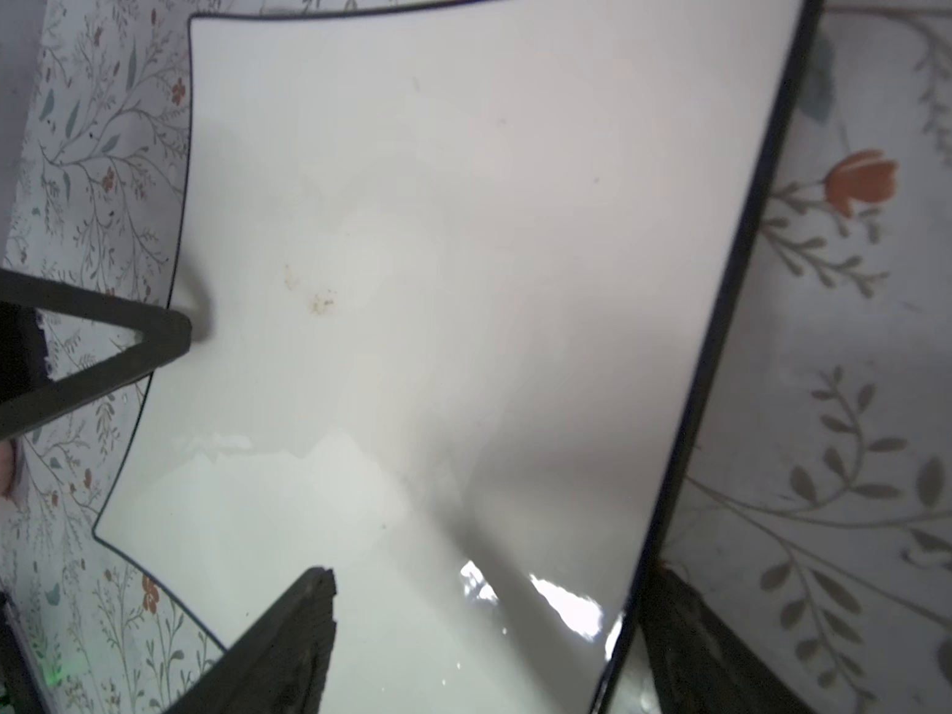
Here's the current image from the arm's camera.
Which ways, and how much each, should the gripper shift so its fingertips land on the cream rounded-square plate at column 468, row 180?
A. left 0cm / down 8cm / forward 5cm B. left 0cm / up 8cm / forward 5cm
B
